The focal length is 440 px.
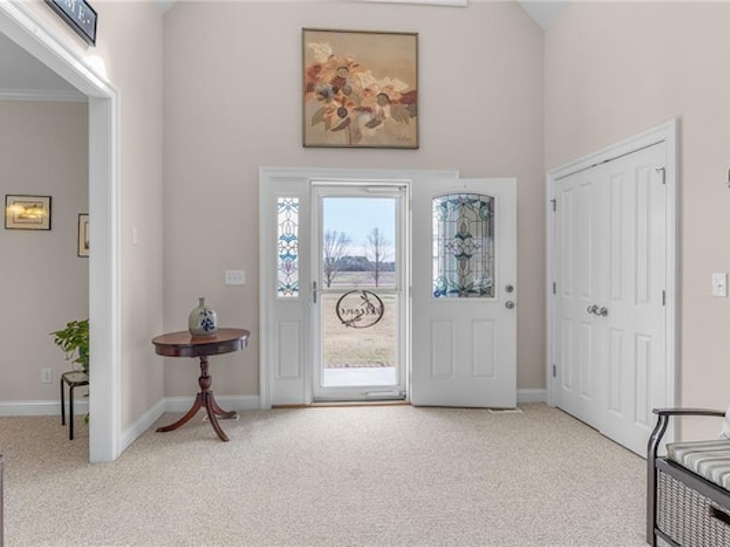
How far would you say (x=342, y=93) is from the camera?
3.94 metres

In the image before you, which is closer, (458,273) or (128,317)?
(128,317)

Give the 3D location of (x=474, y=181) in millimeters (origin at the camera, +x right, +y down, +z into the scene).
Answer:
(949, -803, 3885)

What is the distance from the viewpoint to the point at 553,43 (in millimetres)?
3970

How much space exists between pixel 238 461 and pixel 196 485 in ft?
1.15

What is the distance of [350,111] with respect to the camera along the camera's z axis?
3.95 meters

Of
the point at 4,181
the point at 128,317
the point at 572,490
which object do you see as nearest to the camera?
the point at 572,490

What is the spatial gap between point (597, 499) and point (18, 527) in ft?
9.46

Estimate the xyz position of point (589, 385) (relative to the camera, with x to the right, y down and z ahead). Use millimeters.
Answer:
(1750, 880, 3503)

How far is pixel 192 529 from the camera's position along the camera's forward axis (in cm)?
205

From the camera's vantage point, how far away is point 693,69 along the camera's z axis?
2581mm

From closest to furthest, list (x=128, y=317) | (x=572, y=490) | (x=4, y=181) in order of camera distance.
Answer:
(x=572, y=490) → (x=128, y=317) → (x=4, y=181)

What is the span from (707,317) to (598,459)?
109cm

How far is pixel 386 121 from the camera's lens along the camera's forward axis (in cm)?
397

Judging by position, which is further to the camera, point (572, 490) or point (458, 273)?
point (458, 273)

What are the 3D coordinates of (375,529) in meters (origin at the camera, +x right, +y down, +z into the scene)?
(0.05, 1.20, 2.07)

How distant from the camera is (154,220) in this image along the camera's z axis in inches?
140

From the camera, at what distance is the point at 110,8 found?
9.21 feet

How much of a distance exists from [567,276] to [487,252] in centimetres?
68

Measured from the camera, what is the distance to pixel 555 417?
368cm

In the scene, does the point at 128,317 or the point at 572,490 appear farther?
the point at 128,317

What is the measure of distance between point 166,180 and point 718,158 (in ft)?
12.7

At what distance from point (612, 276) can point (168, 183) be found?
362cm
